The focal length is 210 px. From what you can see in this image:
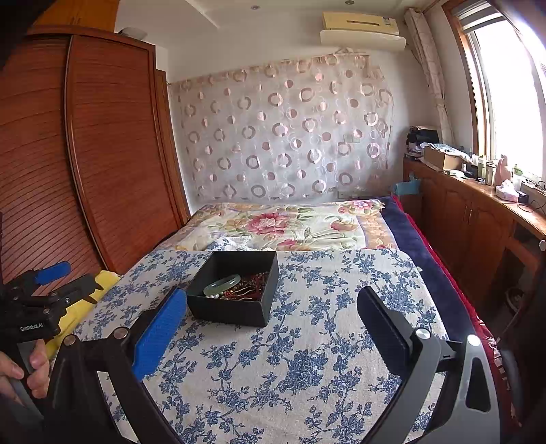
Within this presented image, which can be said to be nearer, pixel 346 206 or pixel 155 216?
pixel 155 216

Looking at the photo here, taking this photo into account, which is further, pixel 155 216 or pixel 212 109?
pixel 212 109

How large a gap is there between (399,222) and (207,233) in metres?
1.16

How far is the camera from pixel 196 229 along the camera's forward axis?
125.7 cm

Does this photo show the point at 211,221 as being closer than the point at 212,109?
Yes

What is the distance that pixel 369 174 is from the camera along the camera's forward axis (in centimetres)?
195.9

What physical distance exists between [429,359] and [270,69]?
232.6 cm

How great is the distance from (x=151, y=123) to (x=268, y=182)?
54.01 inches

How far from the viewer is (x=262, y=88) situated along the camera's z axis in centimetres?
177.5

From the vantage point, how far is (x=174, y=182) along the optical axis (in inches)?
55.92

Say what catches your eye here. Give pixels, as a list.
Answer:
- pale green bangle (222, 284)

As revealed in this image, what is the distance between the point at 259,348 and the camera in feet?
0.85

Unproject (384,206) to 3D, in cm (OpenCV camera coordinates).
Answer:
(76.7, -16.7, 128.3)

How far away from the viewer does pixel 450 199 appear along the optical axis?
1097 millimetres

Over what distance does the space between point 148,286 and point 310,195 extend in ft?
6.54

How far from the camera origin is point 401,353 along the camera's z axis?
0.192 feet

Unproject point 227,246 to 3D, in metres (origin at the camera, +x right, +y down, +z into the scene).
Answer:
(-0.228, 0.079, 1.056)

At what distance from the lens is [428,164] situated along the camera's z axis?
4.552 ft
